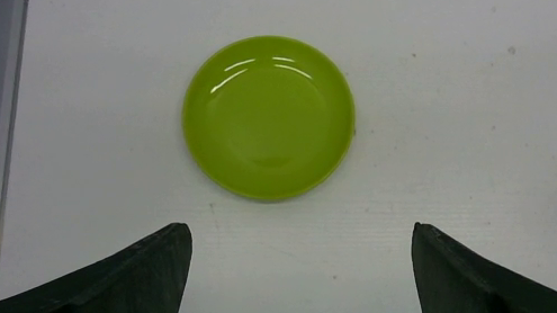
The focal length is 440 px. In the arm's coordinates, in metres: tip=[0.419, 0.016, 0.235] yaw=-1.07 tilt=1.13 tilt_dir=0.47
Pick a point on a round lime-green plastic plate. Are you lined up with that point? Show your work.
Round lime-green plastic plate: pixel (267, 117)
Where the gripper would land if lowered vertically: (296, 269)
Error right in the picture ≈ -0.026 m
Error up in the picture ≈ 0.131 m
Picture right, in the arm's axes = (cos(yaw), sin(yaw)) = (cos(-1.07), sin(-1.07)) = (0.480, -0.877)
Picture up, in the arm's axes = (-sin(yaw), cos(yaw)) = (0.877, 0.480)
Move = error right × picture right + error up × picture up = -0.026 × (0.480, -0.877) + 0.131 × (0.877, 0.480) = (0.102, 0.086) m
Goal = tip + move = (0.419, 0.016) + (0.102, 0.086) = (0.521, 0.102) m
Distance to move = √(0.102² + 0.086²) = 0.133 m
Lined up (within 0.02 m)? 0.133 ≥ 0.02, so no
